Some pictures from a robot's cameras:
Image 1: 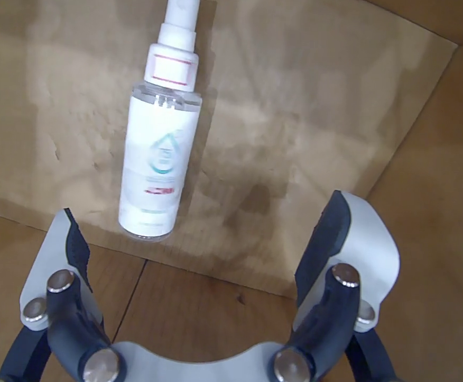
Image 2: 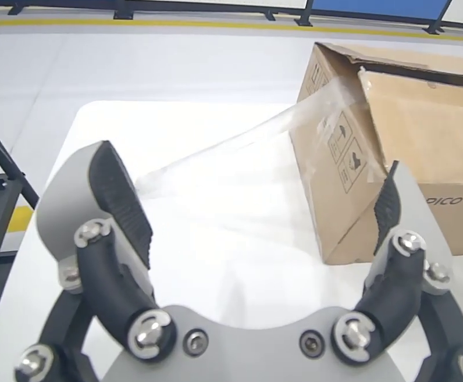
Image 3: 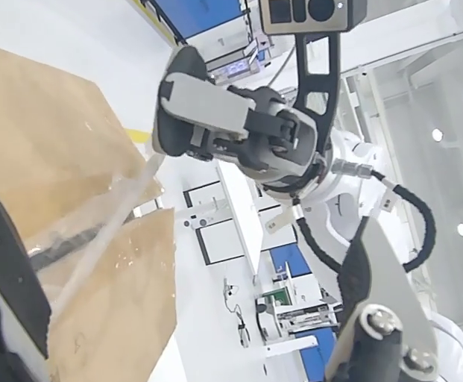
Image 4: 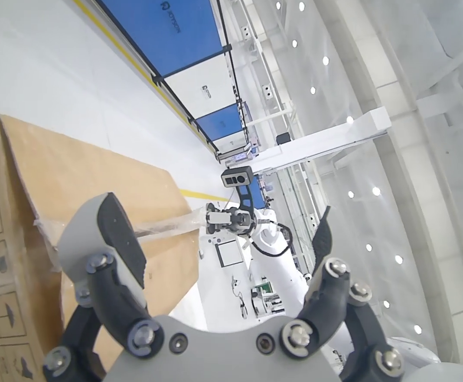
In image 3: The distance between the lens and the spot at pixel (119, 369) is 215 millimeters.
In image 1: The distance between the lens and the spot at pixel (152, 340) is 168 millimeters.
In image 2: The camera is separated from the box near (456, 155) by 224 millimeters.
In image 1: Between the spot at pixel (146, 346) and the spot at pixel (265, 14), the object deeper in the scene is the spot at pixel (146, 346).
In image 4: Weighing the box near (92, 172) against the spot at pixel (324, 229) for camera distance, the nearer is the spot at pixel (324, 229).
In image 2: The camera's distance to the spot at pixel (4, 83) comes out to 1456 millimeters.
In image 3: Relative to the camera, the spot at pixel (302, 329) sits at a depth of 4800 millimeters.
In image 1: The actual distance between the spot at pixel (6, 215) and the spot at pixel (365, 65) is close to 286 millimeters.
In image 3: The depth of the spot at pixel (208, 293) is 3217 millimeters.
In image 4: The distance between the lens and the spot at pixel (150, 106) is 2437 millimeters.
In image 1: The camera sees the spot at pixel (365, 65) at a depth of 148 millimeters.
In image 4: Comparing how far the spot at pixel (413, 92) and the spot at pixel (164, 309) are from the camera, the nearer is the spot at pixel (164, 309).
